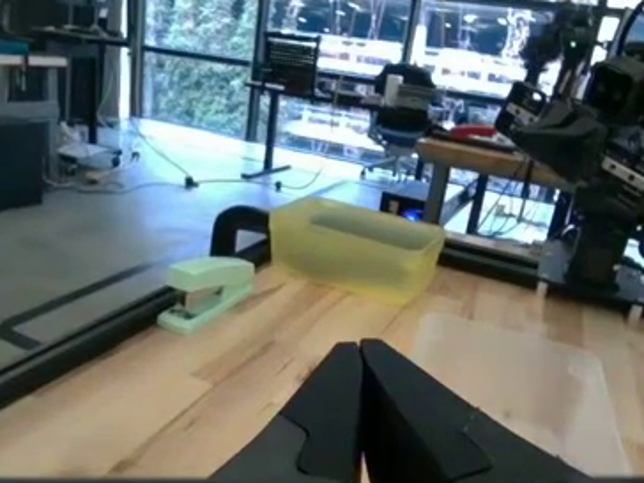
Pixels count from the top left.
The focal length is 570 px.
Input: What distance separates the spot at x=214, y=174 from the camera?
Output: 4.47m
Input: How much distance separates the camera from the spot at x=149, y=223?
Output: 3.32m
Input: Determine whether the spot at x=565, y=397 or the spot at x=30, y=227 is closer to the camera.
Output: the spot at x=565, y=397
